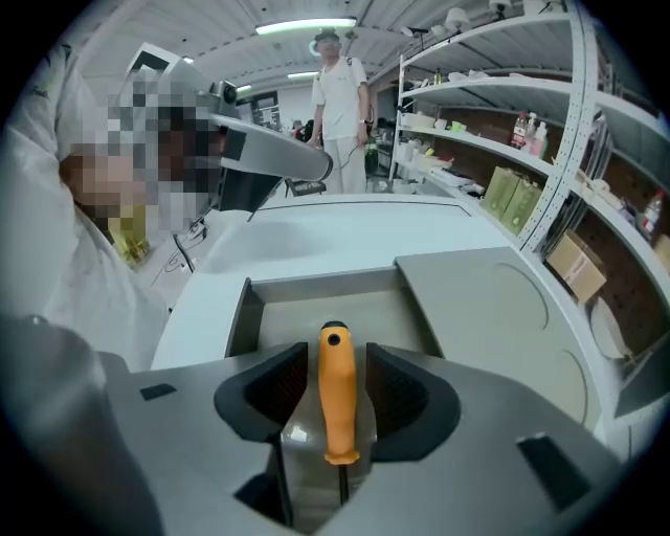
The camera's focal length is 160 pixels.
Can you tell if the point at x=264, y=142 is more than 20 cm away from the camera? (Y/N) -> N
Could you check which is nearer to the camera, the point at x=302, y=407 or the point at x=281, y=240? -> point at x=302, y=407
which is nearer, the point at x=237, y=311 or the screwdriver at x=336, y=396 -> screwdriver at x=336, y=396
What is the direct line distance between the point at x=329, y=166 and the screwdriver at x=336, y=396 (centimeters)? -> 16.1
